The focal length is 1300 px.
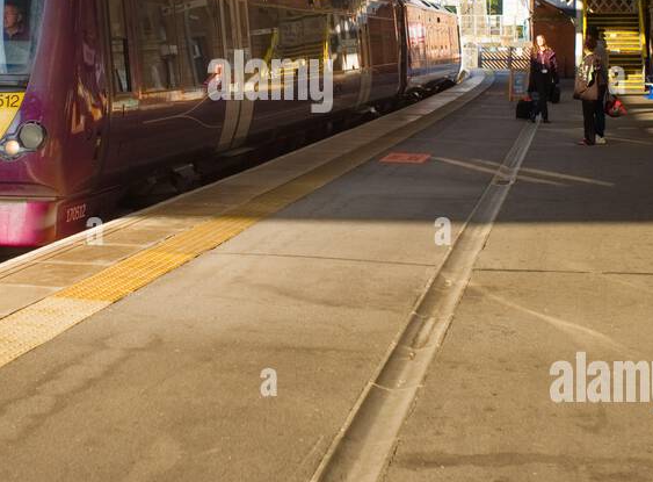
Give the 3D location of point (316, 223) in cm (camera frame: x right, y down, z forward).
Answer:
(-8, -14, 1040)

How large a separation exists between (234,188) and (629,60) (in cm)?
3377

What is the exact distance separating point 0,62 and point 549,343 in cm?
451

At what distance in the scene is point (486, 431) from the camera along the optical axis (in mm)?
5177

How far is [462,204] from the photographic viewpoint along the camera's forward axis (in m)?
11.9

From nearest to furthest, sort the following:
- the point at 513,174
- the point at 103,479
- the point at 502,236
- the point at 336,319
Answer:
the point at 103,479 → the point at 336,319 → the point at 502,236 → the point at 513,174

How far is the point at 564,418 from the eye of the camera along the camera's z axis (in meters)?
5.39

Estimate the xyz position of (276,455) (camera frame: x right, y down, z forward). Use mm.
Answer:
(-184, 780, 4832)

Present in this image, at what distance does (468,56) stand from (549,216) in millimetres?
61842

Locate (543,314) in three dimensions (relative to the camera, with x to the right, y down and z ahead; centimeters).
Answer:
(119, 40, 729)

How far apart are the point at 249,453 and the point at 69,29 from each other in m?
5.10

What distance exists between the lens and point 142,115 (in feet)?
35.2

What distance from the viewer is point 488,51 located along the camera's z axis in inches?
2915

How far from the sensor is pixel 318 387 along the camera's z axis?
5741mm

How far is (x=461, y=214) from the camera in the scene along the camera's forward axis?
1129 centimetres

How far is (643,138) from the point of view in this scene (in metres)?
20.3

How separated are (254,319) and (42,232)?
8.49 ft

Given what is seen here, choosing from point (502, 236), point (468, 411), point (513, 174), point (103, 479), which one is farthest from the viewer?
point (513, 174)

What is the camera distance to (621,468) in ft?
15.7

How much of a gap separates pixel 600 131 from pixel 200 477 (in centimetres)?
1562

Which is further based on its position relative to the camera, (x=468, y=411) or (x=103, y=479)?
(x=468, y=411)

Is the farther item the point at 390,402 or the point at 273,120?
the point at 273,120

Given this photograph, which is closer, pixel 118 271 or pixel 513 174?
pixel 118 271
